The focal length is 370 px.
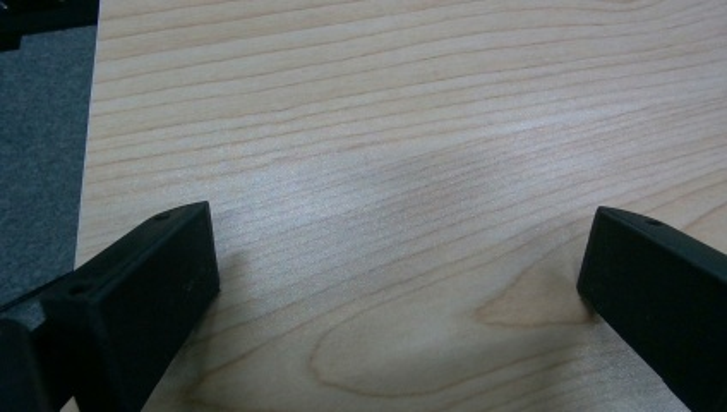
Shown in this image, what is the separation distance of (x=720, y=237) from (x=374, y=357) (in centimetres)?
10.3

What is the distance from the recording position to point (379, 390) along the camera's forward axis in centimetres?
9.0

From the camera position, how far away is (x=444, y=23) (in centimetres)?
13.8

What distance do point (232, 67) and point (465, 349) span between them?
11.7cm

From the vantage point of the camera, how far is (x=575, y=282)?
10.0cm

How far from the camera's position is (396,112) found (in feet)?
0.40

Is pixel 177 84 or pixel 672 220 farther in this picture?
pixel 177 84

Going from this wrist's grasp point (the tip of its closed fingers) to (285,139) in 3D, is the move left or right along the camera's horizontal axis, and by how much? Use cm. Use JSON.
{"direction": "left", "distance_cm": 3.4}

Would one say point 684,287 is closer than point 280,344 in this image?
Yes

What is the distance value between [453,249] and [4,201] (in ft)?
3.76

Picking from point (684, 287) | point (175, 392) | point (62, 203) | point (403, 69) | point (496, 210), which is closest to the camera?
point (684, 287)

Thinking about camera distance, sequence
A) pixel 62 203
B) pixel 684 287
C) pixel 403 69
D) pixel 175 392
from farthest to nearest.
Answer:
1. pixel 62 203
2. pixel 403 69
3. pixel 175 392
4. pixel 684 287

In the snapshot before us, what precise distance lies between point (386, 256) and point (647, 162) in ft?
0.28

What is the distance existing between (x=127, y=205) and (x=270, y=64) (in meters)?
0.07

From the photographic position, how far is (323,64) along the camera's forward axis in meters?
0.13

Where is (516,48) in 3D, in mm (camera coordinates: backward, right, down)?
(-133, 55, -57)

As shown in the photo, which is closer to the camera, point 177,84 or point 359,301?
point 359,301

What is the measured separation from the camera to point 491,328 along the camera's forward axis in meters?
0.10

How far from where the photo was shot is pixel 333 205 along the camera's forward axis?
109mm

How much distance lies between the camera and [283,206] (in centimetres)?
10.9

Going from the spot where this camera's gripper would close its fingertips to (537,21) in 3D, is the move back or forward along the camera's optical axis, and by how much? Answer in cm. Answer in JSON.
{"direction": "forward", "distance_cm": 2.5}

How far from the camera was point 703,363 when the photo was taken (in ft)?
0.20

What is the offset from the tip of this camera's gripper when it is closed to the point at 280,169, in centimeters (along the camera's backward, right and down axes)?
(-0.1, -3.5, -1.9)

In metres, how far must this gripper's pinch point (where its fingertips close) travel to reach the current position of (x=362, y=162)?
0.02

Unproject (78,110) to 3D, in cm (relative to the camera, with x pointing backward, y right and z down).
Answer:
(-95.6, -74.0, -24.8)

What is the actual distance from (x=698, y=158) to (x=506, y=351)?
87mm

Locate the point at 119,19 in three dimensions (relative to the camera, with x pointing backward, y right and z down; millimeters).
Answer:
(-141, -93, -71)
